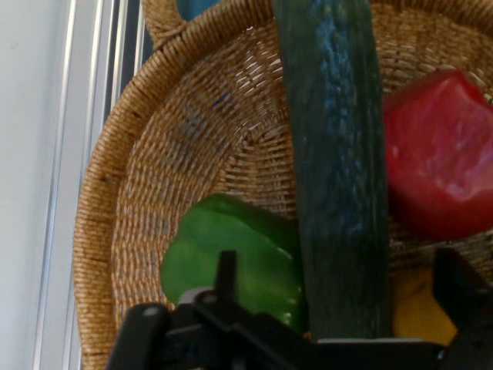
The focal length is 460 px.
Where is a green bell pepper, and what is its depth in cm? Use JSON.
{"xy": [263, 270], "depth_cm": 22.4}
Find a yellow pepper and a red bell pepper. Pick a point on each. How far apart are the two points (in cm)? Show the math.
Yellow pepper: at (416, 307), depth ≈ 20.7 cm
Red bell pepper: at (442, 154), depth ≈ 19.7 cm
Offset in the image plane ≈ 6.7 cm
Depth offset = 20.7 − 19.7 = 1.0 cm
Total distance = √(offset in the image plane² + depth offset²) = √(6.7² + 1.0²) = 6.8 cm
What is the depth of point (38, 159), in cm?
41.1
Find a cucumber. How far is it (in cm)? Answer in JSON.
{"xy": [338, 177], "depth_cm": 18.4}
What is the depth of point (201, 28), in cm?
24.3
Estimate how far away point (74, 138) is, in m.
0.40
